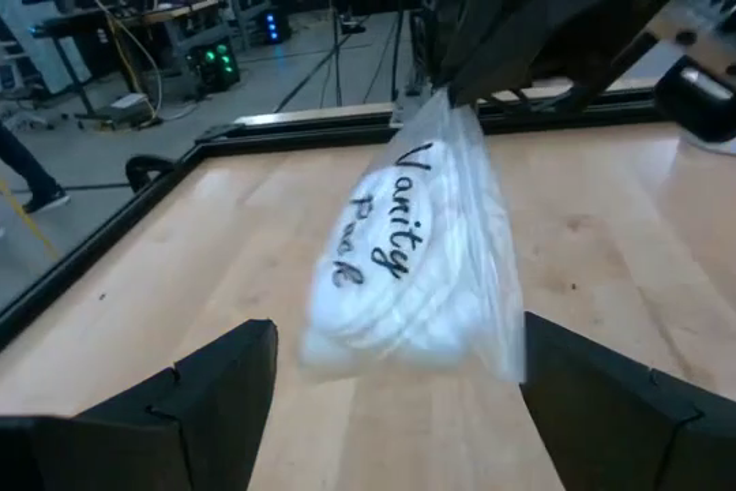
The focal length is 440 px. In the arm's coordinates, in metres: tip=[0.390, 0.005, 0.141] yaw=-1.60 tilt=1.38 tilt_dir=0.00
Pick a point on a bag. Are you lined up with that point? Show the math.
Bag: at (416, 259)
Going straight down, the gripper lands at: (393, 326)
Gap right in the image: about 0.008 m
Gap up in the image: about 0.011 m
Image right, in the arm's axes = (cos(yaw), sin(yaw)) = (cos(-1.60), sin(-1.60)) = (-0.029, -1.000)
Image up, in the arm's axes = (-sin(yaw), cos(yaw)) = (1.000, -0.029)
Move = gap right * image right + gap up * image up = 0.008 * (-0.029, -1.000) + 0.011 * (1.000, -0.029) = (0.011, -0.008) m
Goal = tip + move = (0.390, 0.005) + (0.011, -0.008) = (0.401, -0.003) m
Length of the move = sqrt(0.011^2 + (-0.008)^2) = 0.014 m
Lined up (within 0.02 m)? 0.014 < 0.02, so yes
